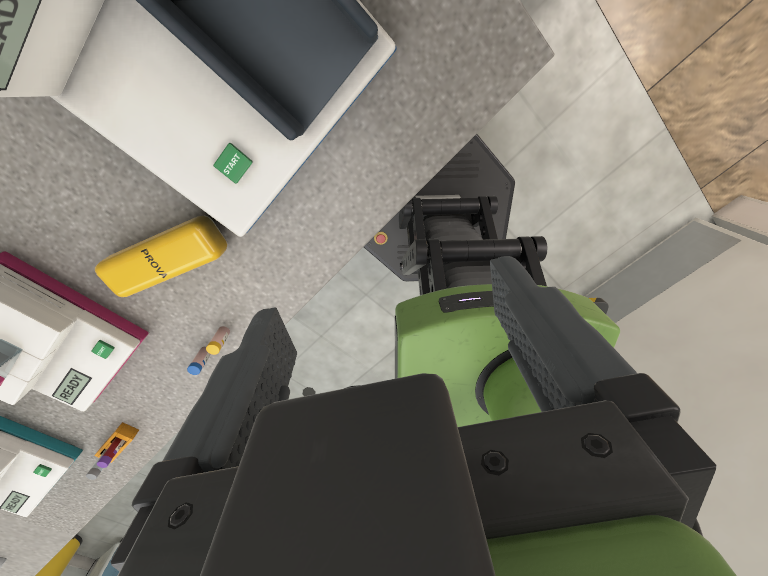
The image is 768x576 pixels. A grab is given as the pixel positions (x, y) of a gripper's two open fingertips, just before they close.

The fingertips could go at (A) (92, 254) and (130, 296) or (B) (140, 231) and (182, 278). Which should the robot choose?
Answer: B

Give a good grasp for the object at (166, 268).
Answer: [[147, 229], [184, 276]]

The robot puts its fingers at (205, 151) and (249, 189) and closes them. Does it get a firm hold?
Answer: Yes

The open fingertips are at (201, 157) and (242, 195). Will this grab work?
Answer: No

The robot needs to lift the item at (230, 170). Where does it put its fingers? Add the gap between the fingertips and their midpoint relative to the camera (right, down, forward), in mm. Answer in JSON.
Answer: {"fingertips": [[212, 146], [253, 179]], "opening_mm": 56, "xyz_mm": [-179, -149, 414]}

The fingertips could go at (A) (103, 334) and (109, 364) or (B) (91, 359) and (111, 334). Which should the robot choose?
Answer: B

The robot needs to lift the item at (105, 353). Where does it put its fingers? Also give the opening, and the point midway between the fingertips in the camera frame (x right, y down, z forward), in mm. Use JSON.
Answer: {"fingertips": [[79, 346], [127, 351]], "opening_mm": 70, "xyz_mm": [-439, 95, 544]}

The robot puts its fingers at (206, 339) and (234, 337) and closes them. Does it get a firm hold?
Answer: Yes

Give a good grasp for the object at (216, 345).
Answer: [[208, 331], [231, 342]]

